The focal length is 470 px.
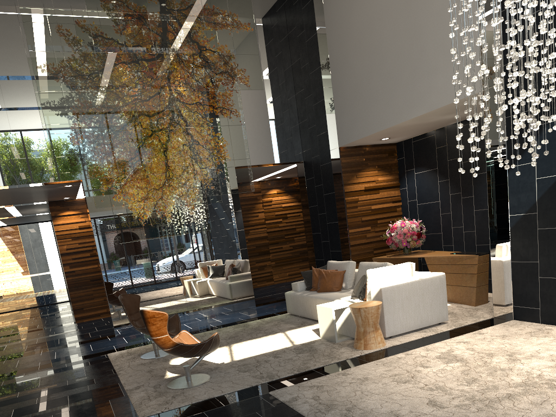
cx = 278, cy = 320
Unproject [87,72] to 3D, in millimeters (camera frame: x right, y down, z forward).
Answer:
(-2865, -3740, 7047)

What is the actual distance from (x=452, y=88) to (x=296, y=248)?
24.3 ft

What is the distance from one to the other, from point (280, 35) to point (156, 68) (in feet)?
10.1

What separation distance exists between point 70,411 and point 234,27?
6772 millimetres

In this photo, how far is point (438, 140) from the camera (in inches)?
316

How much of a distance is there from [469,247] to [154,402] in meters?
5.88

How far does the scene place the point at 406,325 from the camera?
5.88 metres

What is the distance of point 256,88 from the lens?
322 inches

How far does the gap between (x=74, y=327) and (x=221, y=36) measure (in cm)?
659

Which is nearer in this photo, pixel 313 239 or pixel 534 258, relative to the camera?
pixel 534 258

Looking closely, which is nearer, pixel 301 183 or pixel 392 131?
pixel 392 131

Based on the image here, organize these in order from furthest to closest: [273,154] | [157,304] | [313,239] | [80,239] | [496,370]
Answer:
1. [80,239]
2. [313,239]
3. [273,154]
4. [157,304]
5. [496,370]

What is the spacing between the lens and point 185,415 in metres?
4.29

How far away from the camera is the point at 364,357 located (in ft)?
17.3

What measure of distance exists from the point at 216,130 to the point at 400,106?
120 inches

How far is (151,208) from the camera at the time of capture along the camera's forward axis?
25.2 feet

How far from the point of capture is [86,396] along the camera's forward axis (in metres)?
5.27

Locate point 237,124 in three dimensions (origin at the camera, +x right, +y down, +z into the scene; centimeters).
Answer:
(-71, -341, 810)

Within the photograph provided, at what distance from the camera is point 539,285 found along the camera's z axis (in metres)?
5.48

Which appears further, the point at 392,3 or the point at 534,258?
the point at 392,3

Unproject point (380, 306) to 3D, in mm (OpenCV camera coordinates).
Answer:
(1203, -169, 5476)

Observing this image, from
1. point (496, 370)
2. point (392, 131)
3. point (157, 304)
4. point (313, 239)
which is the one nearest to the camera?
point (496, 370)

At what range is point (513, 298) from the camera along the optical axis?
583cm
